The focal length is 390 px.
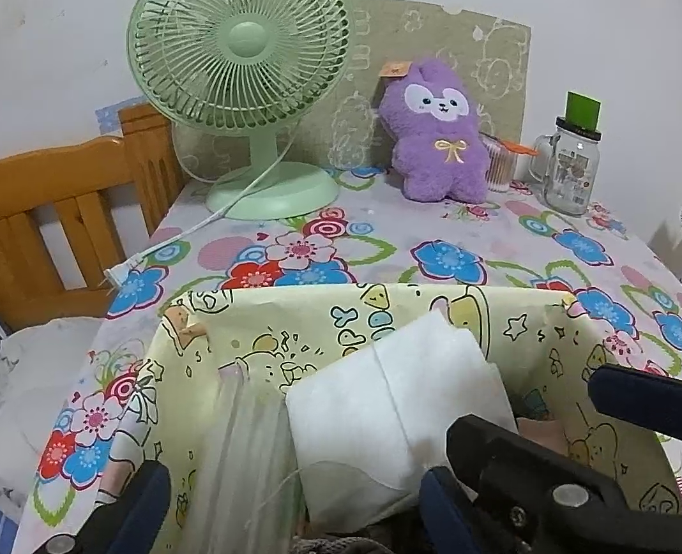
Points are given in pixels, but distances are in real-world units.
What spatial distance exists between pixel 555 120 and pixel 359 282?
20.99 inches

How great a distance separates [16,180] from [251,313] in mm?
627

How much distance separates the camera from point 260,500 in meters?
0.131

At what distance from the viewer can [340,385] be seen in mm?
162

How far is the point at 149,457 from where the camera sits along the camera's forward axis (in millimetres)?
108

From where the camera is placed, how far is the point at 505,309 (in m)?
0.171

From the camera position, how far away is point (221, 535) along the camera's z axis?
0.364 ft

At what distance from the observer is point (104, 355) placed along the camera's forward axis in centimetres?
26.5

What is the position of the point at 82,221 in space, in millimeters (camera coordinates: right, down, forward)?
(-432, -118, 567)

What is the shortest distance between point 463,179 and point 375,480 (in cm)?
44.7

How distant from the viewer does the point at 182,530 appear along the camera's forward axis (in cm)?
11.0

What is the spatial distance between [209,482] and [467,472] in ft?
0.326

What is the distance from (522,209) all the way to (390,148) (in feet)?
0.732

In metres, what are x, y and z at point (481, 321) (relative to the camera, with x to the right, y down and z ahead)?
(0.064, 0.018, 0.172)

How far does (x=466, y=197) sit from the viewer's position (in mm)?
507

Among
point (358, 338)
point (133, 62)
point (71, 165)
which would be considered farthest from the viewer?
point (71, 165)

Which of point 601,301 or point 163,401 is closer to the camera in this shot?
point 163,401

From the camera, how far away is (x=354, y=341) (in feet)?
0.570

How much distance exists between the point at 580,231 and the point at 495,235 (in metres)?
0.167

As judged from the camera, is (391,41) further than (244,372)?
Yes

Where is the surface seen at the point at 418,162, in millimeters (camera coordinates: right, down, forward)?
(101, -151, 490)

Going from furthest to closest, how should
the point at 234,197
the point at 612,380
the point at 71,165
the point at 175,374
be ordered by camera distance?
the point at 71,165 > the point at 234,197 > the point at 175,374 > the point at 612,380
